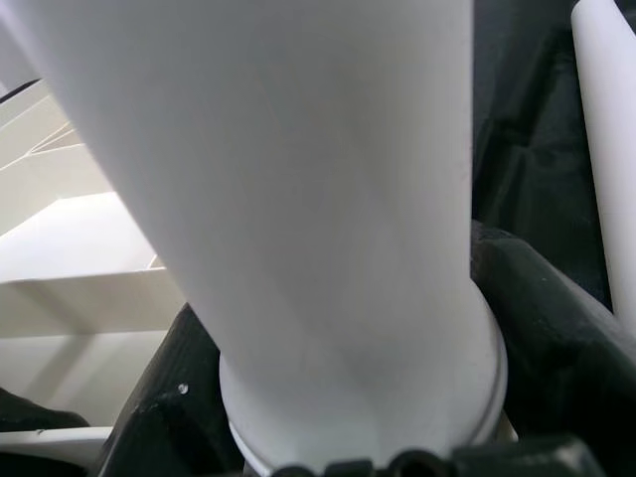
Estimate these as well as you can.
(1) The leg located at (299, 199): less than 120 millimeters from camera? Return JSON.
Solution: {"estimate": true}
(2) i need the depth for point (288, 178)
Measure in mm. Return JSON.
Solution: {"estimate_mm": 49}
(3) please estimate depth for point (123, 159)
Measure in mm. Return JSON.
Solution: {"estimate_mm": 52}
(4) Find the distance between the leg located at (299, 199) and point (89, 60). Measure in mm. Return JSON.
Solution: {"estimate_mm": 28}
(5) How far away does point (225, 253) sit from the point where this was shot in mm? Return JSON.
Solution: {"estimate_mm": 57}
(6) Give me the range from the camera to point (416, 35). Measure in mm. Return JSON.
Solution: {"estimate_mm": 46}
(7) what is distance of point (405, 160) to the camera
Measure in mm. Return JSON.
Solution: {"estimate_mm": 52}
(8) What's the range from the camera to point (89, 60) in mm? Return JSON.
Solution: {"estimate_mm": 45}
